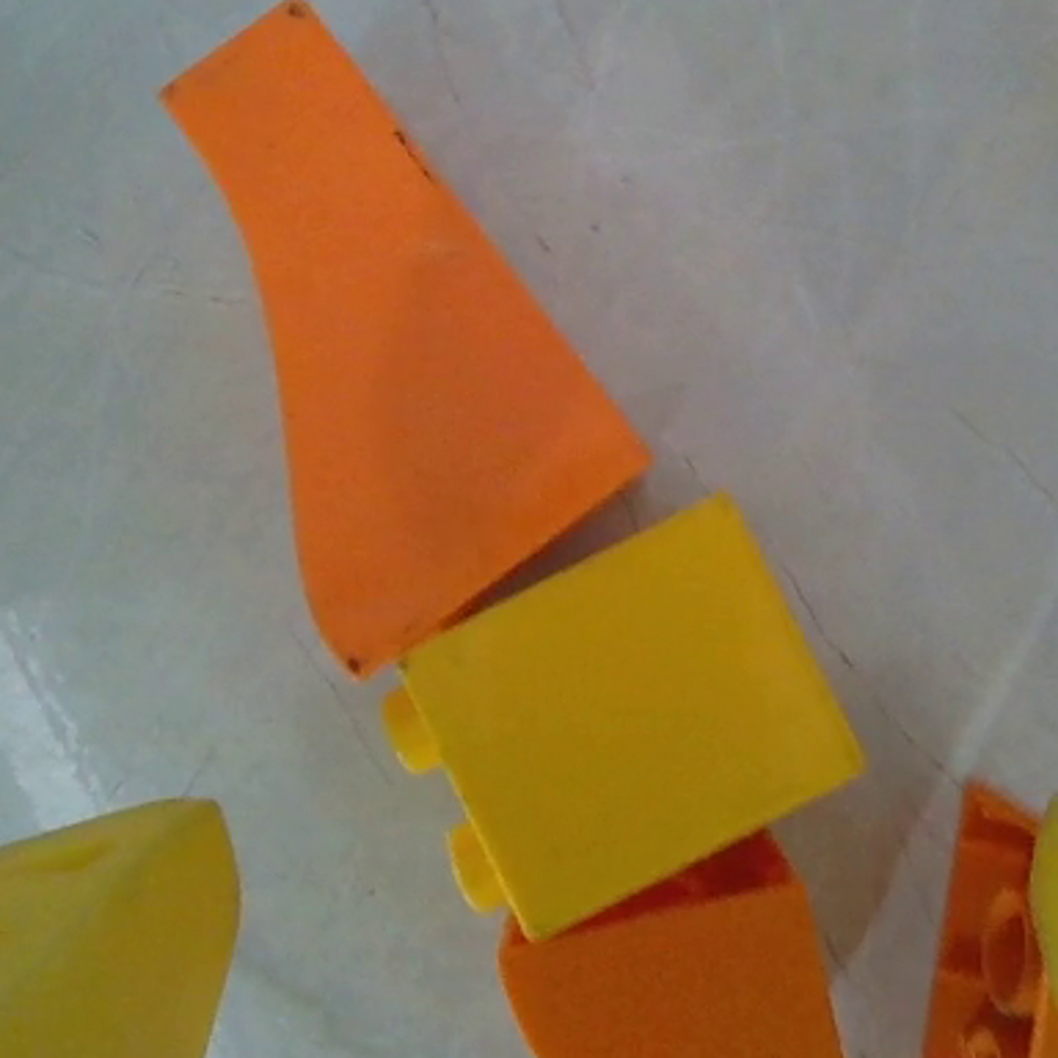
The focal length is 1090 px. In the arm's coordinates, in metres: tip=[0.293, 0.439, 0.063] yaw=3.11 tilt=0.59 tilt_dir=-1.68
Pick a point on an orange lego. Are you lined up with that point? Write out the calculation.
Orange lego: pixel (687, 996)
Spot straight below the gripper: (624, 820)
Error right in the image ≈ 0.007 m
Error up in the image ≈ -0.017 m
Image right, in the arm's axes = (cos(yaw), sin(yaw)) = (cos(3.11), sin(3.11)) = (-1.000, 0.032)
Image up, in the arm's axes = (-sin(yaw), cos(yaw)) = (-0.032, -1.000)
Move = error right × image right + error up × image up = 0.007 × (-1.000, 0.032) + (-0.017) × (-0.032, -1.000) = (-0.006, 0.017) m
New position = tip + move = (0.293, 0.439) + (-0.006, 0.017) = (0.287, 0.456) m
Distance to move = √((-0.006)² + 0.017²) = 0.018 m
Lined up (within 0.02 m)? 0.018 < 0.02, so yes
